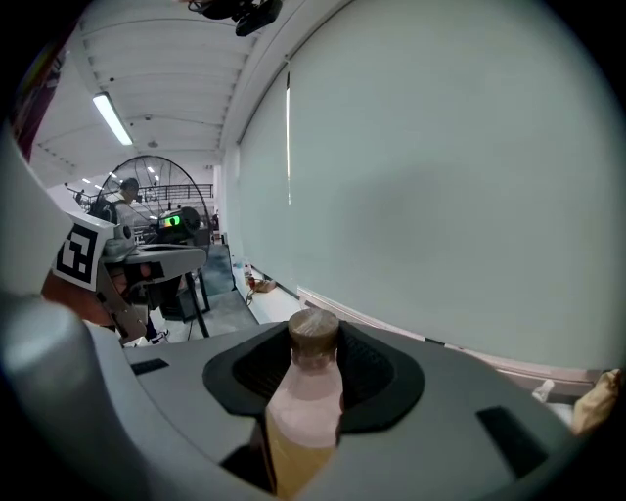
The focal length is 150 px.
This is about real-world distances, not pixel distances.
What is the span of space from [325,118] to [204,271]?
251.8 centimetres

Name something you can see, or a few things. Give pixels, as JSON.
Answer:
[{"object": "container", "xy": [301, 412]}]

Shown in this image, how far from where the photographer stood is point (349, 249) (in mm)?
612

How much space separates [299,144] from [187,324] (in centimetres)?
212.8

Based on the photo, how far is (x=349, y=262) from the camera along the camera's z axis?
62.0 centimetres

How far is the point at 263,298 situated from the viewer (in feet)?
4.06

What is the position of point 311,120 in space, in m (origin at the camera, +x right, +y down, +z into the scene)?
(-0.023, -0.718, 0.681)

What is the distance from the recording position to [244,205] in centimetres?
197.2

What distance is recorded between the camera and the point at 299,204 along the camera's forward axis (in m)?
0.86

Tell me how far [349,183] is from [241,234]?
7.300ft

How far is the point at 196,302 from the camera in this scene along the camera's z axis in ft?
2.24

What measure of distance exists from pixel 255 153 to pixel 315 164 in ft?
3.80

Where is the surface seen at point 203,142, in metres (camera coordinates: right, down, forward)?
(-2.305, -2.186, 2.220)

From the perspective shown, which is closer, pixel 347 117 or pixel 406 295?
pixel 406 295

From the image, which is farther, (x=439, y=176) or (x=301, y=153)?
(x=301, y=153)

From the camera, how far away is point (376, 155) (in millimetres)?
457

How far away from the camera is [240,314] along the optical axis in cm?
162.6
